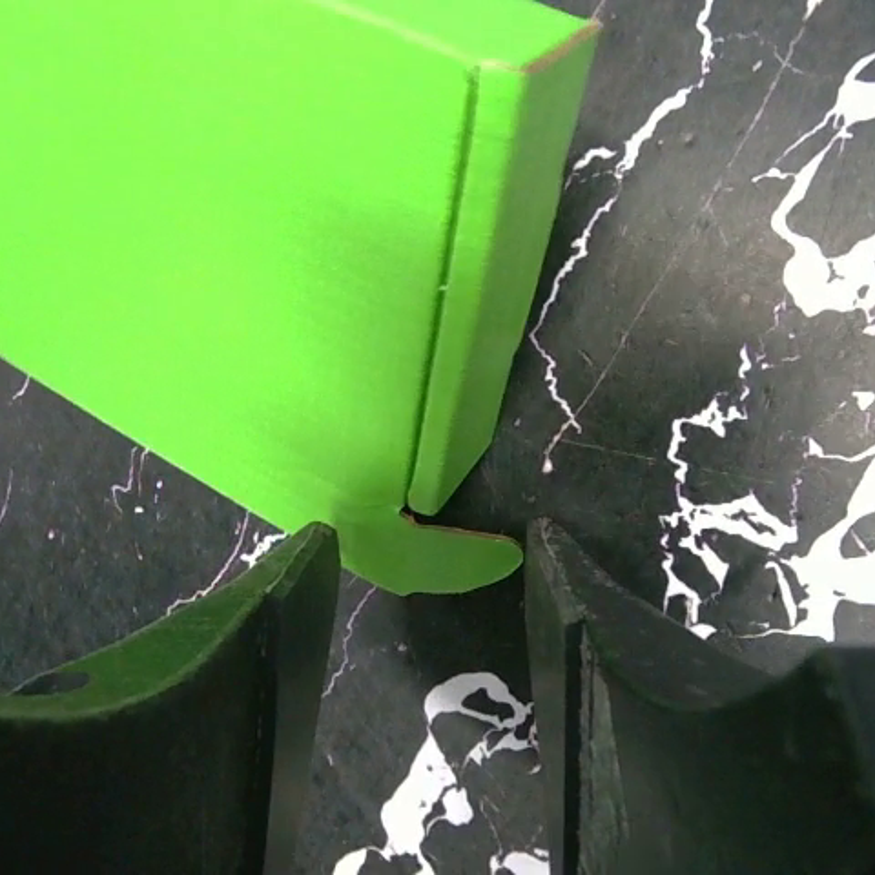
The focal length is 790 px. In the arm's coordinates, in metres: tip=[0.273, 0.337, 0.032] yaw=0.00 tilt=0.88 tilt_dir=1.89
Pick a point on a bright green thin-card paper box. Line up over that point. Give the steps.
Bright green thin-card paper box: pixel (248, 177)
Where the gripper would land: (435, 535)
Gap right in the image ≈ -0.012 m
Gap up in the image ≈ 0.059 m
Image right, in the arm's axes = (cos(yaw), sin(yaw)) = (cos(0.00), sin(0.00)) = (1.000, 0.000)
Image up, in the arm's axes = (-sin(yaw), cos(yaw)) = (0.000, 1.000)
Move = gap right · image right + gap up · image up = -0.012 · (1.000, 0.000) + 0.059 · (0.000, 1.000) = (-0.012, 0.059) m
Goal = tip + move = (0.273, 0.337) + (-0.012, 0.059) = (0.261, 0.396) m
Length of the move = √((-0.012)² + 0.059²) = 0.060 m
Lined up before moving (within 0.02 m)? 0.060 ≥ 0.02, so no
